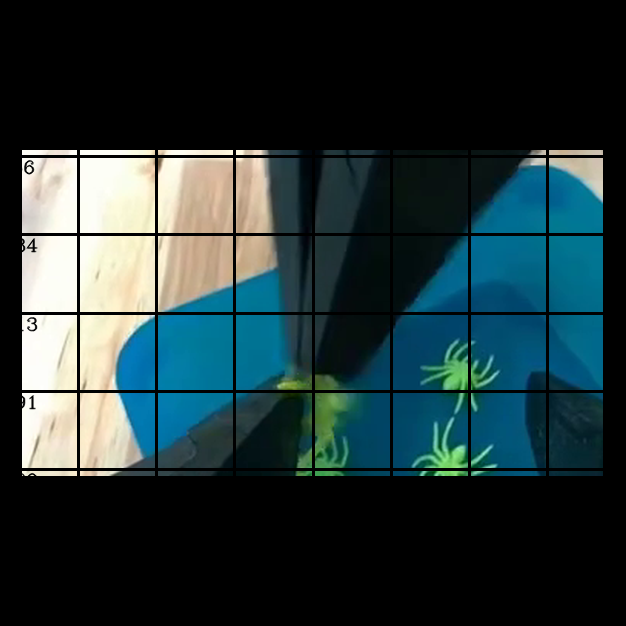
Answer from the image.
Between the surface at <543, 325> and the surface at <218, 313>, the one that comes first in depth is the surface at <218, 313>.
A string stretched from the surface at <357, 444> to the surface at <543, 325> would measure 11 centimeters.
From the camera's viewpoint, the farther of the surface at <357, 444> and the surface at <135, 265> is the surface at <135, 265>.
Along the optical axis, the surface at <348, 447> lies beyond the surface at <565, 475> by 12 centimeters.
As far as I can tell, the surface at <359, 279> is 8 centimeters from the camera.
